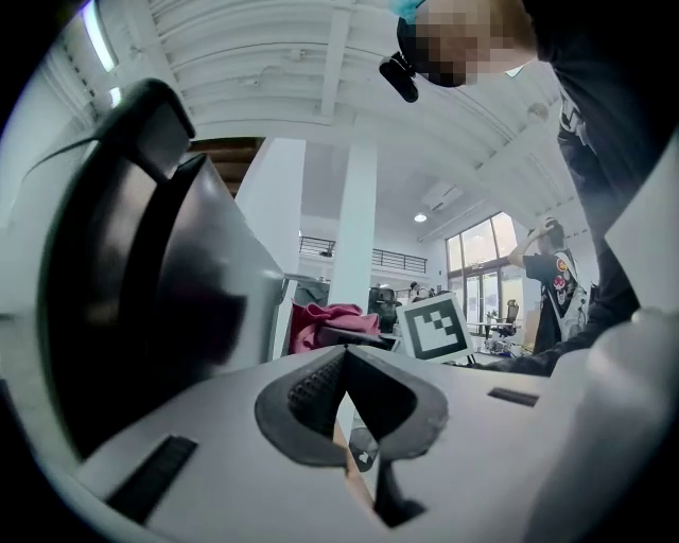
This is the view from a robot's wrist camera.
Q1. Can you tell how far the surface at [413, 250] is from the camera? Answer in a sentence.
A1. The depth of the surface at [413, 250] is 667 centimetres.

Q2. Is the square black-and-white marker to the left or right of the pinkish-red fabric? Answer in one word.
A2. Right

Q3. What distance is the spot near [330, 319] from the camera at? Answer in a sentence.
A3. Measured from the camera, the spot near [330, 319] is 23 centimetres away.

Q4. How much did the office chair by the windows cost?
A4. Can't tell from the photo.

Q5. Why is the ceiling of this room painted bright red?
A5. The ceiling isn't red; it's white.

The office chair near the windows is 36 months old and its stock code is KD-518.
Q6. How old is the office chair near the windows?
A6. The office chair is 36 months old.

Q7. which is nearer, the surface at [272, 200] or the surface at [441, 195]
Answer in a sentence.
A7. Of the surface at [272, 200] and the surface at [441, 195], the camera is closer to the surface at [272, 200].

Q8. Is the surface at [412, 272] farther from the camera than the surface at [455, 194], or is it the other way around? Answer in a sentence.
A8. Out of the surface at [412, 272] and the surface at [455, 194], the one further from the camera is the surface at [412, 272].

